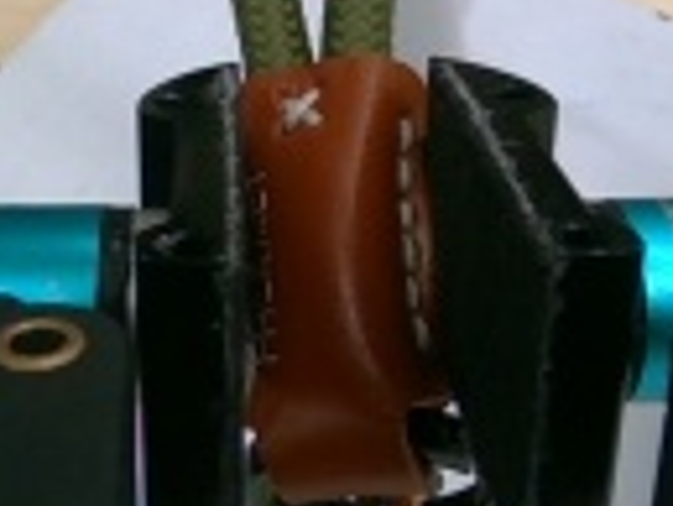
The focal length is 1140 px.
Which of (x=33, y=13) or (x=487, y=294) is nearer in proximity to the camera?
(x=487, y=294)

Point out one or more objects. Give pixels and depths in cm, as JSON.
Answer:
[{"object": "keychain", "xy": [326, 279], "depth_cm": 9.1}]

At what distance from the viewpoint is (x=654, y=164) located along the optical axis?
1.096ft

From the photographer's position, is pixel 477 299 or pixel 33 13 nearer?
pixel 477 299

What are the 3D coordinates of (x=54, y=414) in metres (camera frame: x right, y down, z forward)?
(-0.015, 0.009, 0.062)

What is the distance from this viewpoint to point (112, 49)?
40.1 centimetres

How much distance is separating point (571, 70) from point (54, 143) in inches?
6.79

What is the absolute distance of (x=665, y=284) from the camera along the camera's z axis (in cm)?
8.0

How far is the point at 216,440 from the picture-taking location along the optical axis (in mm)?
79

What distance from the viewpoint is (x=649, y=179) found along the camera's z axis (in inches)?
13.00

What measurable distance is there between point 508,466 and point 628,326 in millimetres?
14

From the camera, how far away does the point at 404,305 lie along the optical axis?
9.3 centimetres

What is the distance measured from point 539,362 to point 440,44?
18.7cm

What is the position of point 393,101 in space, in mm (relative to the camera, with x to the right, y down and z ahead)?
(5, -13, 95)

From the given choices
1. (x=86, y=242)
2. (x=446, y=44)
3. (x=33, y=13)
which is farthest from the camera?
(x=33, y=13)

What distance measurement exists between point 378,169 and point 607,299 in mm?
25

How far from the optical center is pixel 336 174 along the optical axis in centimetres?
9.2

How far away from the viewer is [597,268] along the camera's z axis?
74 millimetres
